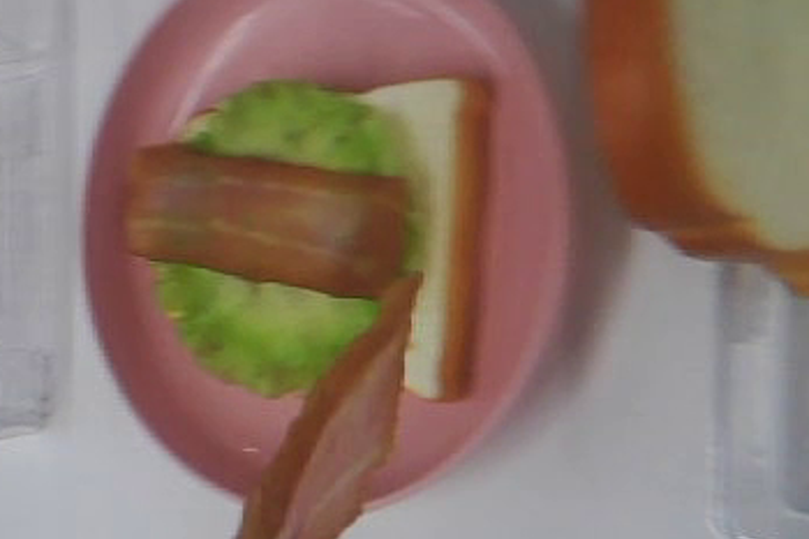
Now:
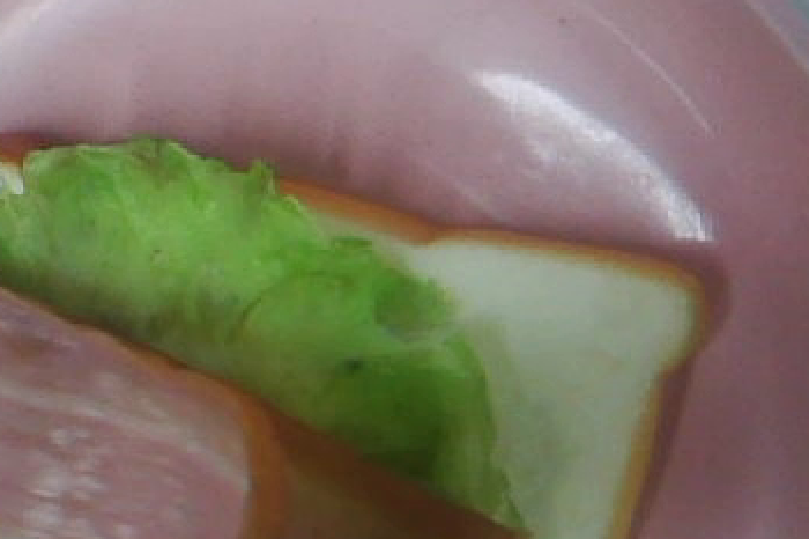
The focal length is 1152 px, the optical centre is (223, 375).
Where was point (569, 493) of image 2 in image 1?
[434, 171]
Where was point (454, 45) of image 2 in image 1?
[381, 21]
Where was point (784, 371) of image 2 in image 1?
[518, 106]
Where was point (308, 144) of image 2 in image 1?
[335, 79]
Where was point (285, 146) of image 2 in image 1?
[326, 82]
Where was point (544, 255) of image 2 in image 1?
[413, 84]
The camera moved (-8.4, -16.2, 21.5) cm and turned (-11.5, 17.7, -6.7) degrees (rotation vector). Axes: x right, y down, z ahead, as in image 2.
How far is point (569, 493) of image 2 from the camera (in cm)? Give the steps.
Match in image 1: (434, 171)
Lens distortion: small
With the camera's turn undone = (434, 171) rotated by (11.5, -17.7, 6.7) degrees = (114, -70)
Disparity in y = -70 − 493 = -563 px
Pixels from centre = -70 − 375 = -445 px
Depth = (focal length × move down − pixels from centre × move ahead) ÷ disparity = (1152 × (-16.2) − (-445) × 21.5) ÷ (-563) = (-18662.4 − (-9567.5)) ÷ (-563) = -9094.9 ÷ (-563) = 16.2 cm
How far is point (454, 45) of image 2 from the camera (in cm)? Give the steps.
Match in image 1: (381, 21)
Lens distortion: small
With the camera's turn undone = (381, 21) rotated by (11.5, -17.7, 6.7) degrees = (79, -252)
Disparity in x = 79 − 454 = -375 px
Pixels from centre = 79 − 223 = -144 px
Depth = (focal length × move right − pixels from centre × move ahead) ÷ disparity = (1152 × (-8.4) − (-144) × 21.5) ÷ (-375) = (-9676.8 − (-3096)) ÷ (-375) = -6580.8 ÷ (-375) = 17.5 cm
